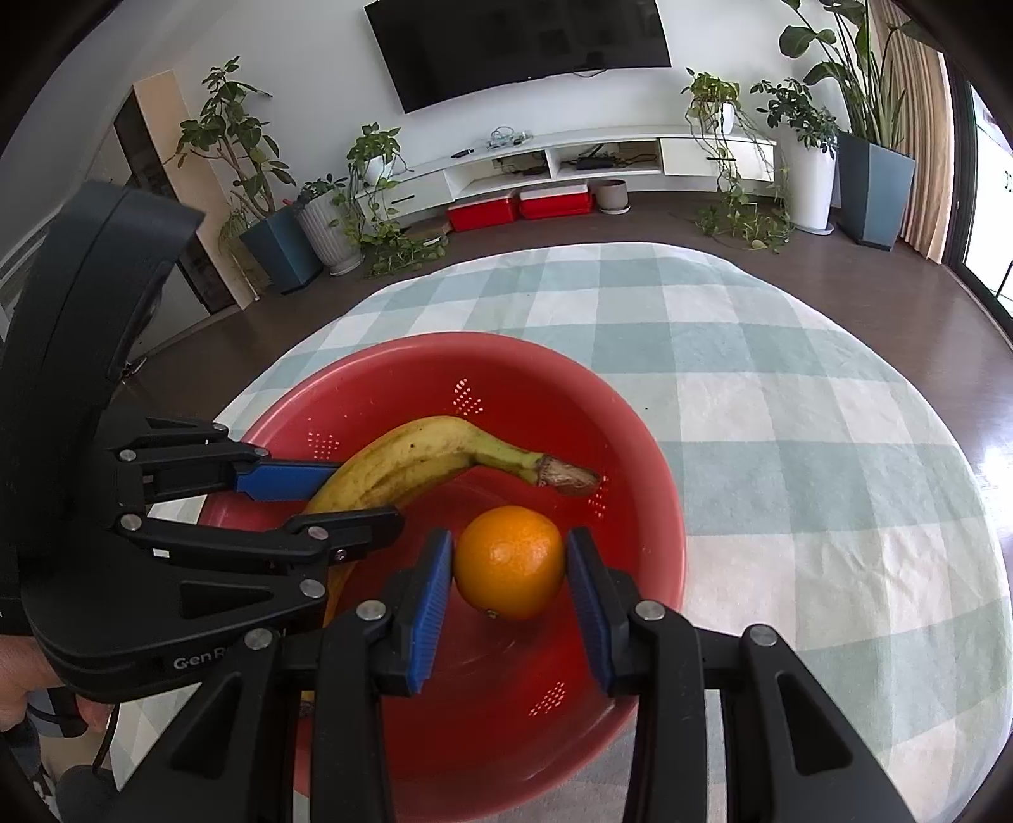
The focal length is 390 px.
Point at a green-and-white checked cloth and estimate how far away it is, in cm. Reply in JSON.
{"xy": [835, 515], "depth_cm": 13.2}
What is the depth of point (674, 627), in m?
0.07
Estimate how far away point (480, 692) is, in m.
0.13
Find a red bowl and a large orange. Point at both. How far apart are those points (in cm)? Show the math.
Red bowl: pixel (511, 713), depth ≈ 10.7 cm
Large orange: pixel (508, 555), depth ≈ 10.8 cm
Offset in the image plane ≈ 5.9 cm
Depth offset = 10.8 - 10.7 = 0.1 cm
Straight-line distance = √(offset in the image plane² + depth offset²) = √(5.9² + 0.1²) = 5.9 cm
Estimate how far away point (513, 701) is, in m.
0.11
